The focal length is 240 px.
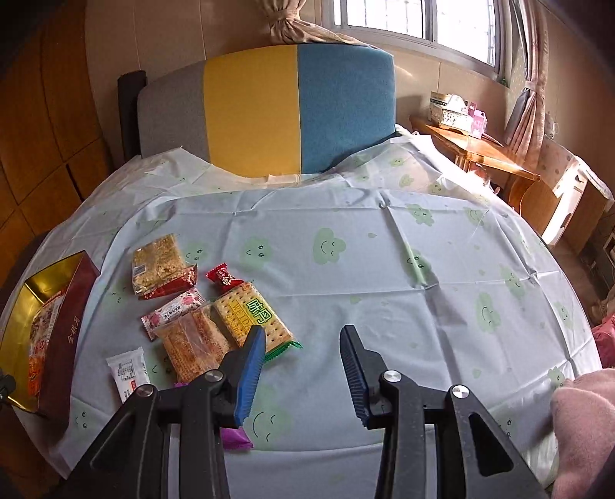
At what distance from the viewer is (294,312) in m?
0.252

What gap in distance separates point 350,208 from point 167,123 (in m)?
0.910

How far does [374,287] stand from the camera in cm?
27.0

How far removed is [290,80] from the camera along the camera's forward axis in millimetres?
662

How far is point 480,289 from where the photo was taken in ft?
0.838

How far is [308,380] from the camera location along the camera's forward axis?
20.0 cm

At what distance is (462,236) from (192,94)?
40.21 inches

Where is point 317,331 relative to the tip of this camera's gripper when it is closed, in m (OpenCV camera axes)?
(0.014, 0.028, 0.107)

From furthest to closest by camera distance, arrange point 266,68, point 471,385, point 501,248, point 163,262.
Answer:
point 266,68 → point 501,248 → point 163,262 → point 471,385

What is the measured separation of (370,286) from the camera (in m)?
0.272

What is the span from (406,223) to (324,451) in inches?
12.93

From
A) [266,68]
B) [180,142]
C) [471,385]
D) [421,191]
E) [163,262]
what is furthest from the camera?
[180,142]

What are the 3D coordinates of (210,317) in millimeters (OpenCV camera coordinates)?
(-97, 52, 232)

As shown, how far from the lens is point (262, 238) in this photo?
33.3 cm

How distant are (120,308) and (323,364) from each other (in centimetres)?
27.1

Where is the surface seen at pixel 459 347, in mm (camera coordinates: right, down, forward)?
(171, 86, 206)

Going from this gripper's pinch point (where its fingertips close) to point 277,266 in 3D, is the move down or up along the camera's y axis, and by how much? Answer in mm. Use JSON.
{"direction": "up", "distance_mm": 39}

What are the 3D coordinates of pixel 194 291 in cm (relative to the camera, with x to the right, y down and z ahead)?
(-13.1, 2.9, 26.6)

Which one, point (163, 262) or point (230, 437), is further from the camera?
point (163, 262)

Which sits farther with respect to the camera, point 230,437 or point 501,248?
point 501,248

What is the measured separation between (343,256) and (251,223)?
152 millimetres

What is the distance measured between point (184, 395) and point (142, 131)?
1.179m

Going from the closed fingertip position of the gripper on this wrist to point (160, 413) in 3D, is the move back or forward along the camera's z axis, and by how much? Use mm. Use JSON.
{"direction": "back", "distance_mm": 71}

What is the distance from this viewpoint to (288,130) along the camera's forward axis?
2.548ft

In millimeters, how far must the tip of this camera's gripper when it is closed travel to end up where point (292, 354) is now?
102

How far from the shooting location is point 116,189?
553 mm
